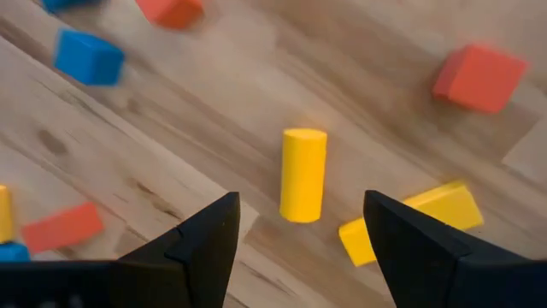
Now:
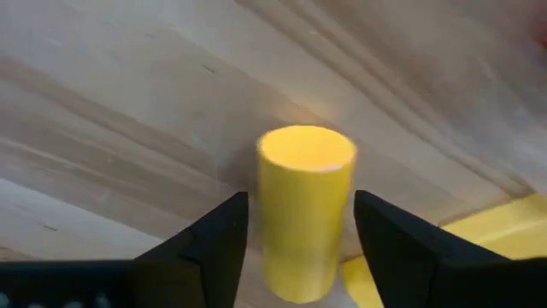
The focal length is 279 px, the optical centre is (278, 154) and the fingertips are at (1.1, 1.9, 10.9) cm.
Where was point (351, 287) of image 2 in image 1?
[342, 234]
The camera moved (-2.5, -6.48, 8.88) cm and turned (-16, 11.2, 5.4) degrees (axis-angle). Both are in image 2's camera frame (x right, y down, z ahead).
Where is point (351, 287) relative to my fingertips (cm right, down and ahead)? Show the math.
Match in image 1: (342, 234)
Lens distortion: small
Corrected for the turn = (342, 234) rotated by (16, -11.2, -5.4) degrees = (288, 149)
Parallax in y = 149 − 287 = -138 px
Pixels from centre = 149 − 154 = -5 px
Depth = (focal length × move down − pixels from centre × move ahead) ÷ parallax = (279 × (-6.48) − (-5) × 8.88) ÷ (-138) = (-1807.92 − (-44.4)) ÷ (-138) = -1763.52 ÷ (-138) = 12.8 cm
Right of the camera = (x − centre x) × depth ÷ focal length = (351 − 278) × 12.8 ÷ 279 = 3.3 cm
Down from the camera = (y − centre y) × depth ÷ focal length = (287 − 154) × 12.8 ÷ 279 = 6.1 cm
Offset = (right, down, depth) − fingertips = (3.3, 6.1, 12.8) − (1.1, 1.9, 10.9) = (2.2, 4.2, 1.9) cm
Between the fingers? no
